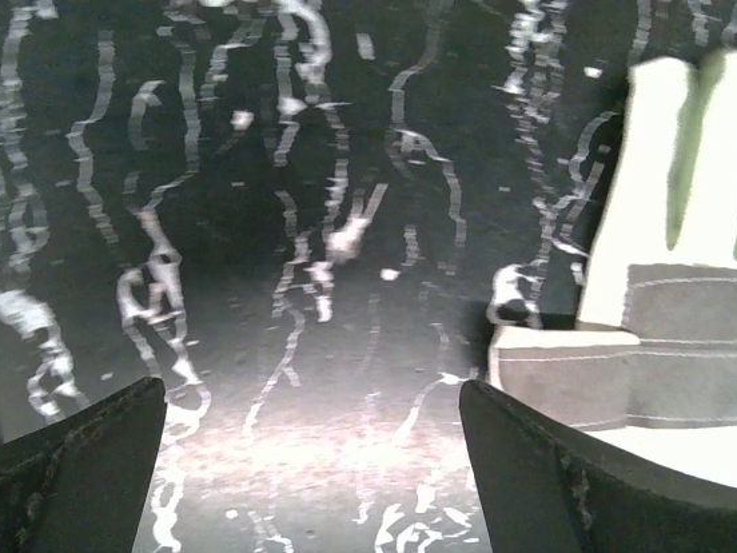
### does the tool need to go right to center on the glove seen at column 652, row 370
Yes.

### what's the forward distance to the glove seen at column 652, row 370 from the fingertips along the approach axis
6.5 cm.

